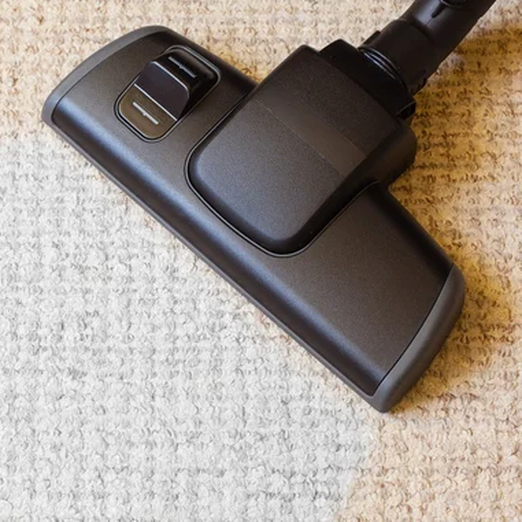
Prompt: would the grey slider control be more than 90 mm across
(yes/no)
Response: No.

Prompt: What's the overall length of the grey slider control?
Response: Around 57 mm.

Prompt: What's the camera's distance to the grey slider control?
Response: Around 836 mm.

